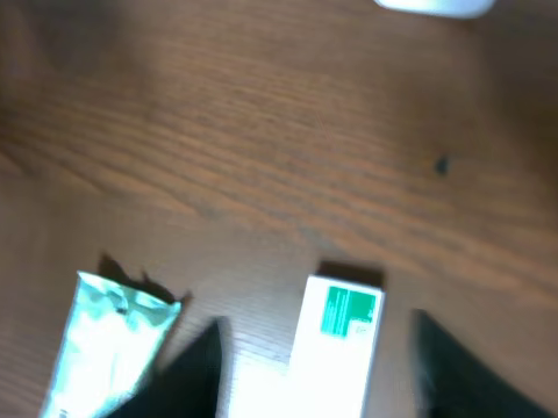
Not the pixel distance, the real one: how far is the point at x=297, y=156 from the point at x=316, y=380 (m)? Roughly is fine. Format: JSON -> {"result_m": 0.16}
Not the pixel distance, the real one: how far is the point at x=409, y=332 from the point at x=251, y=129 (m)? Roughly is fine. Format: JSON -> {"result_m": 0.20}
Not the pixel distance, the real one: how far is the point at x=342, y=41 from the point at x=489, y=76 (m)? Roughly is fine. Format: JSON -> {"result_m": 0.12}
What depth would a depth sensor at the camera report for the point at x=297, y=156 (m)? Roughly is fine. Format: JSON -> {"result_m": 0.30}
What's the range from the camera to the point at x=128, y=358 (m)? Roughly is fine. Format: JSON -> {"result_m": 0.28}
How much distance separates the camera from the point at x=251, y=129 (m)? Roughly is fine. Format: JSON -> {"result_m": 0.31}
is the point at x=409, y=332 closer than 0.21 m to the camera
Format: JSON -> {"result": false}
